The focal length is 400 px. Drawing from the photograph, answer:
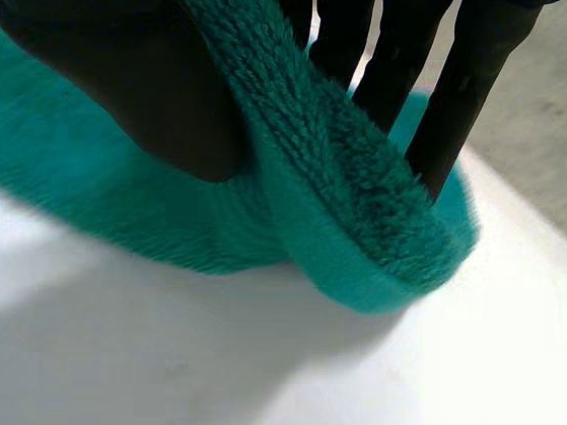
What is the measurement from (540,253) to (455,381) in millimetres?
286

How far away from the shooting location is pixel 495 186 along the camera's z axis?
1.697 feet

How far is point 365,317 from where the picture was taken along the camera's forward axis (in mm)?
185

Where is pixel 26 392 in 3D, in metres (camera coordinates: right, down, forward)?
(-0.063, 0.044, 0.099)

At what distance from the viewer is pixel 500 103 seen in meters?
0.552

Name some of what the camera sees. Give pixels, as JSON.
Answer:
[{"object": "towel", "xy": [366, 217]}]

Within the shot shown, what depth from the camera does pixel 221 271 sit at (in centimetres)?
15.5

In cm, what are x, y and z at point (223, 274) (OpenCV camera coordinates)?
(-2.3, 2.4, 15.6)

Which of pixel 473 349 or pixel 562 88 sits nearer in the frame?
pixel 473 349

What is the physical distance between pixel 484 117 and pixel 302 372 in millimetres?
545

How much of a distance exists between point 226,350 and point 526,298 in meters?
0.266

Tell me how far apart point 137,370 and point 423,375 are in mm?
126

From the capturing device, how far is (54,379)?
4.09 inches

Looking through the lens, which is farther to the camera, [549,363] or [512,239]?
[512,239]

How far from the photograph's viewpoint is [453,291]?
0.246 meters

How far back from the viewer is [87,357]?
0.365 feet

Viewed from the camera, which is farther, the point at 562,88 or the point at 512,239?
the point at 562,88

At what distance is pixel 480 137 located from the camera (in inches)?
22.75
